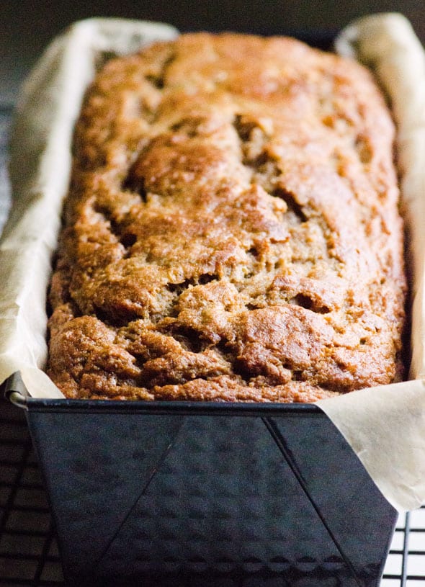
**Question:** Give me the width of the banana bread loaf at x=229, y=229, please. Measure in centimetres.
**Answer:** ~11.9cm

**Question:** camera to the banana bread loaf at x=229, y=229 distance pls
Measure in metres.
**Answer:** ~0.372m

